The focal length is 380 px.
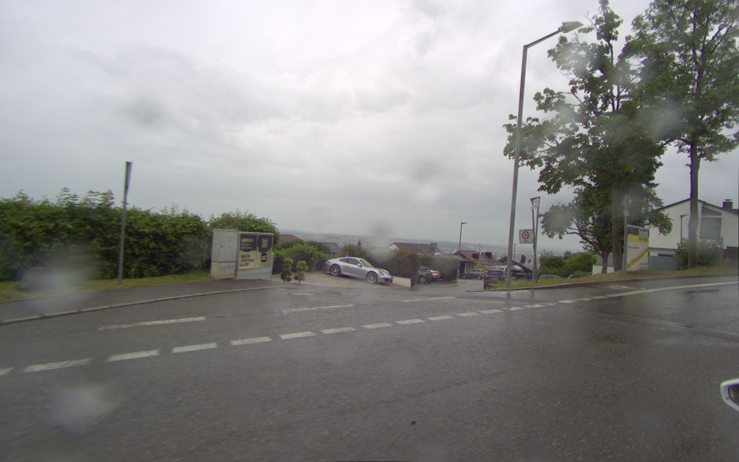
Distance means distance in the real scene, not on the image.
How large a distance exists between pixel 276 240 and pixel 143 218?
466cm

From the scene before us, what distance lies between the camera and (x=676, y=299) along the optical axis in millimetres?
9260

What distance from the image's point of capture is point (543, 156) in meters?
18.9

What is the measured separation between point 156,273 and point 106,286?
396 cm

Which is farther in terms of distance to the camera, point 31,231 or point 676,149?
point 676,149

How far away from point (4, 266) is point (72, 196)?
7.63 feet

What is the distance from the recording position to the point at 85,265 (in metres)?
10.7

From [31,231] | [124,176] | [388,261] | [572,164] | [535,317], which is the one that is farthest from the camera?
[388,261]

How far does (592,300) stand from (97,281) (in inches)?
459

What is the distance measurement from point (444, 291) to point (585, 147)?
399 inches

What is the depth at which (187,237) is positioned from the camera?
12.6 meters

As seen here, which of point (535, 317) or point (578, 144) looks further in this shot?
point (535, 317)

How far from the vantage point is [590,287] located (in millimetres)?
11133

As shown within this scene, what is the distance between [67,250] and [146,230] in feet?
6.60

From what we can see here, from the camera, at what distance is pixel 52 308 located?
6.73 metres

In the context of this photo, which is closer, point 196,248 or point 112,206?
point 112,206

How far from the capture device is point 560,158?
18.7 m

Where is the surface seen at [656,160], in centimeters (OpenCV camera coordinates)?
(1315, -326, 1752)

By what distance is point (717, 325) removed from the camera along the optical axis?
674 cm

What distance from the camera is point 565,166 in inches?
613

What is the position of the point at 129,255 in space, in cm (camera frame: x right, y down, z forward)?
(-753, 63, 1178)

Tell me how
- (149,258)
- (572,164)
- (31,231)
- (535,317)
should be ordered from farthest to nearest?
(535,317) → (572,164) → (149,258) → (31,231)

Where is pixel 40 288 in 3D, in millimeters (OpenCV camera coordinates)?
(-7050, 1110, 8058)
